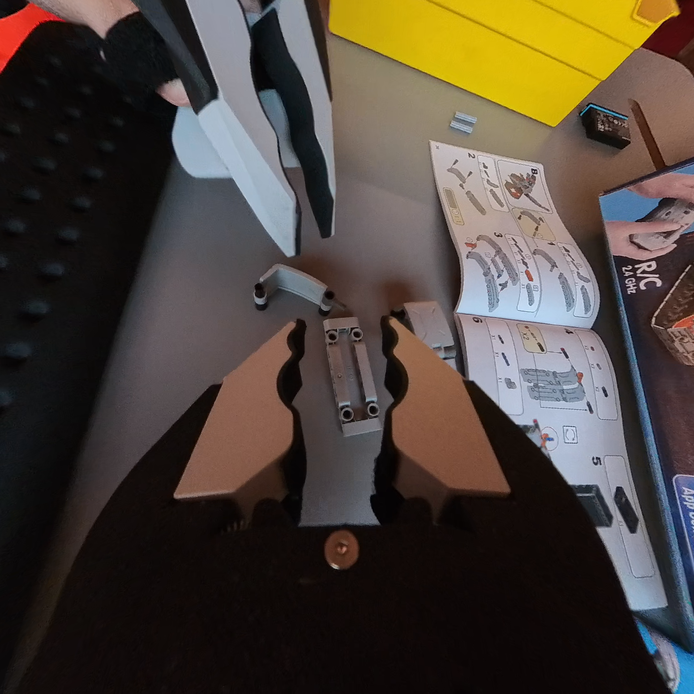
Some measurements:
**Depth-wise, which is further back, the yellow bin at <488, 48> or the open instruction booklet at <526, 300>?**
yellow bin

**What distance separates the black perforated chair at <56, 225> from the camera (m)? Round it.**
0.15

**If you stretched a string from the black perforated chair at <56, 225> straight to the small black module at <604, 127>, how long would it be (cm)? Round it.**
51

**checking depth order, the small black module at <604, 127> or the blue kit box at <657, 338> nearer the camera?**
blue kit box

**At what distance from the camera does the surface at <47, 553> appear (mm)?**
126

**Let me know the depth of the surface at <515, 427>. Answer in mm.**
78

